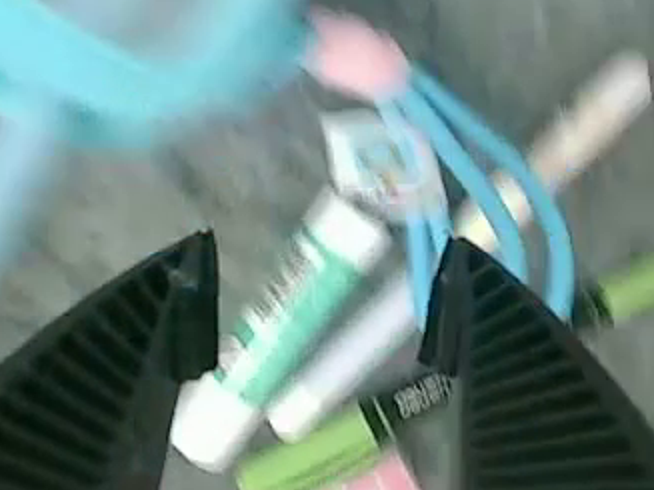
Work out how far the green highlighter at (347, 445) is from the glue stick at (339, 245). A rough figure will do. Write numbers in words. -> Sixty-five millimetres
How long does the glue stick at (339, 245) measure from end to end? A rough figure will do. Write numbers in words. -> Eighty-two millimetres
